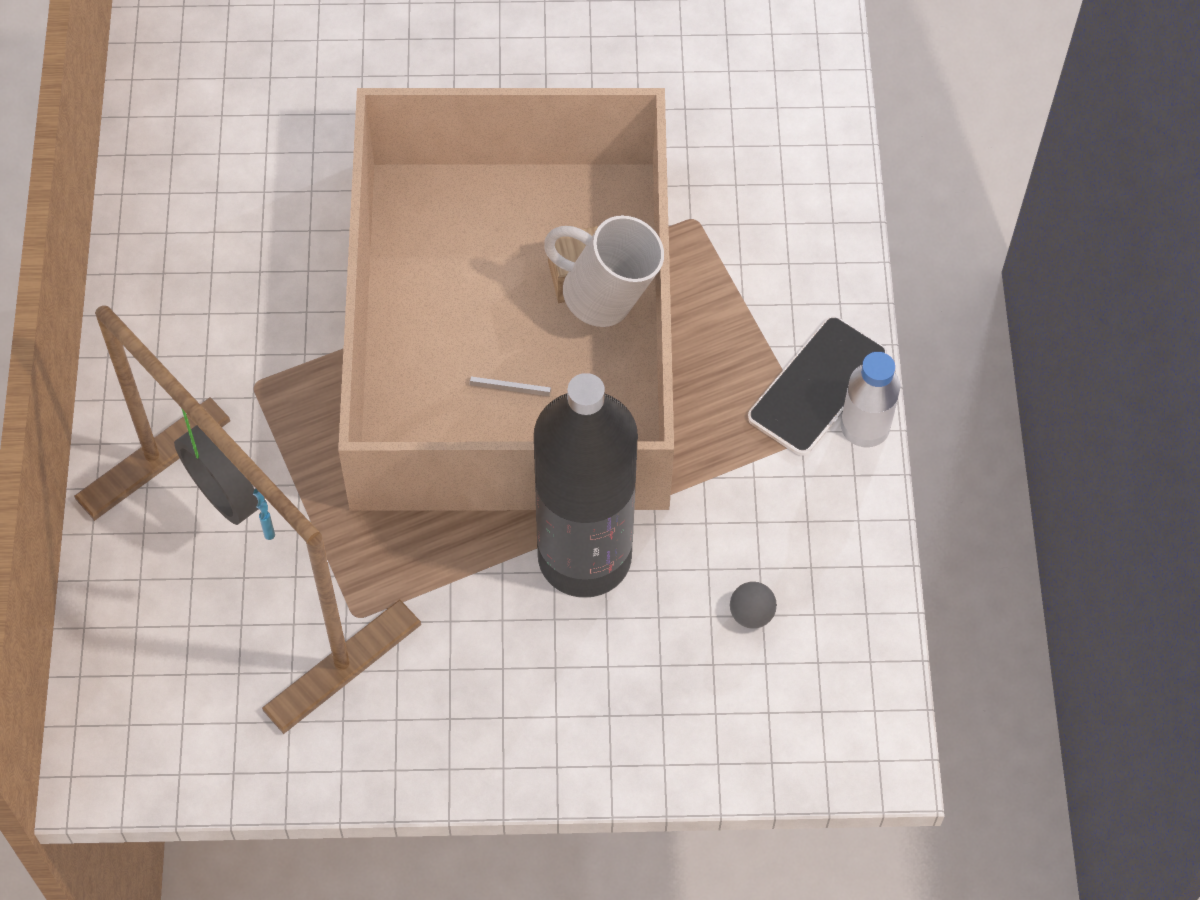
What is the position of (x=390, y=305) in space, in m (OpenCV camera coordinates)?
(-0.206, -0.142, 2.294)

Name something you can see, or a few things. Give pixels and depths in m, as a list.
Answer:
- phone (812, 386): 2.249 m

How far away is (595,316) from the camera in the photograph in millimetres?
2211

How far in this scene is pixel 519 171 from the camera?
237.1cm

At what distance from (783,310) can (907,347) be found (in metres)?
0.767

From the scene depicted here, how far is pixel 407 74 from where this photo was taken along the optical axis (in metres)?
2.431

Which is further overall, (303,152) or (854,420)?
(303,152)

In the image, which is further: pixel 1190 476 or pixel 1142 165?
pixel 1142 165

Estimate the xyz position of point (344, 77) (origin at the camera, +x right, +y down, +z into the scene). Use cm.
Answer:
(-26.6, -38.7, 242.9)

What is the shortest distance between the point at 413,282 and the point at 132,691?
1.621ft

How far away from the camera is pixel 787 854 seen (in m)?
2.710

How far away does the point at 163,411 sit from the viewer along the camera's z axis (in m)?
2.240

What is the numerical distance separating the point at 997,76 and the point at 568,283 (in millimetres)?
1233

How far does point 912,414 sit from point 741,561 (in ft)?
2.864

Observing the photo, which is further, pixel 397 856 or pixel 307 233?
pixel 397 856

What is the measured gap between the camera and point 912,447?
2965 millimetres

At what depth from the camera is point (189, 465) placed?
6.920 ft

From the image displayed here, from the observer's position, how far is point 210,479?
2121 millimetres
